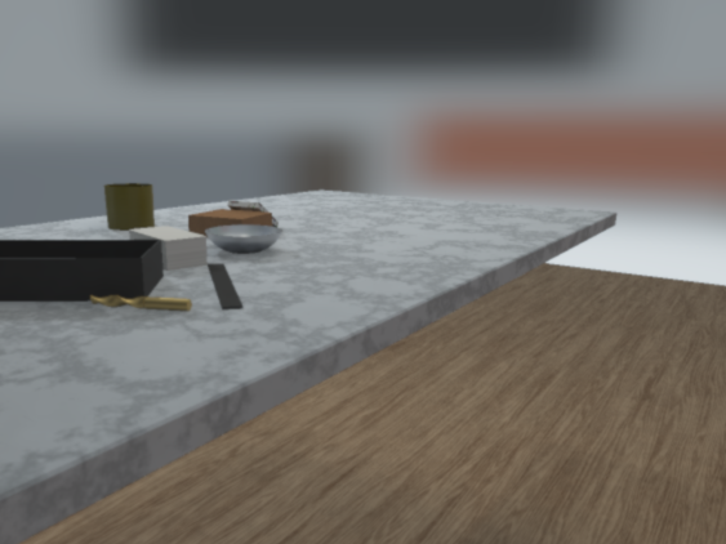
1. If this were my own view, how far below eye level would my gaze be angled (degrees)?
13
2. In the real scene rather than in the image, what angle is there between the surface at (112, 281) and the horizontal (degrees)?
90
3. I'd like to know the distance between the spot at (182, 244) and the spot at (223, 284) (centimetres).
11.4
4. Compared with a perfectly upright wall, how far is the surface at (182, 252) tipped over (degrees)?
0
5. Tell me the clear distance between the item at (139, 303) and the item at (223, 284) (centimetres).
2.8
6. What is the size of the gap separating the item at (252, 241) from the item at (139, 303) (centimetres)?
24.7
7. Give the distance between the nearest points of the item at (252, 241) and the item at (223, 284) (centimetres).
5.6
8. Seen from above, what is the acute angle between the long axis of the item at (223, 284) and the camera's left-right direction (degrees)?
72
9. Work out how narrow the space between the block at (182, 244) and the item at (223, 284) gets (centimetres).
0.7
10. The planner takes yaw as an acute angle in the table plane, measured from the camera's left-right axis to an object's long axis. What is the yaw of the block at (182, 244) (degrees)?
46
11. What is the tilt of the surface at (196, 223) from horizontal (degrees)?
89
